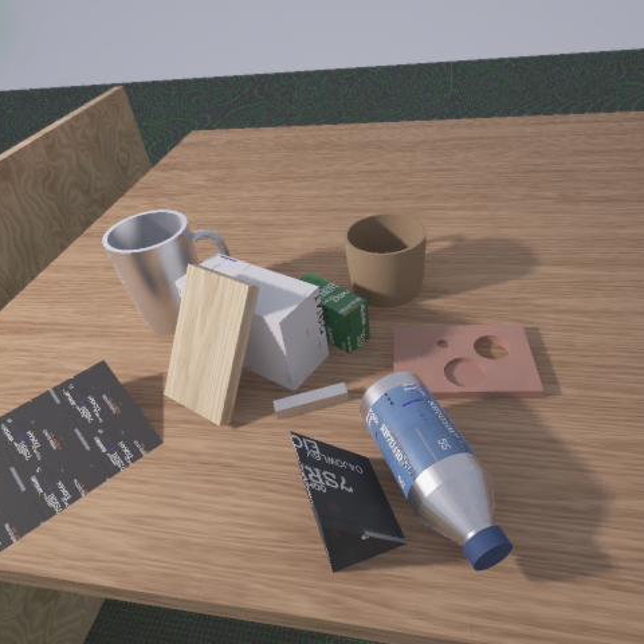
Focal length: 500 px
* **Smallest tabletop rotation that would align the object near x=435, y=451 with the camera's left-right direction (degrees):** 70°
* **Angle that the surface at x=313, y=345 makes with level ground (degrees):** 90°
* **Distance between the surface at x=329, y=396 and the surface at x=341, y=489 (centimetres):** 12 centimetres
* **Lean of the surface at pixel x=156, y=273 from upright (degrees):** 2°
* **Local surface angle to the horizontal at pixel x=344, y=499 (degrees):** 49°
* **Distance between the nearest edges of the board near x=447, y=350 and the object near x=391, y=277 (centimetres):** 5 centimetres
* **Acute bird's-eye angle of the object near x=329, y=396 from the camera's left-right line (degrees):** 13°
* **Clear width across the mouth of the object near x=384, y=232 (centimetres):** 9 centimetres
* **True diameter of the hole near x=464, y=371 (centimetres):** 4 centimetres
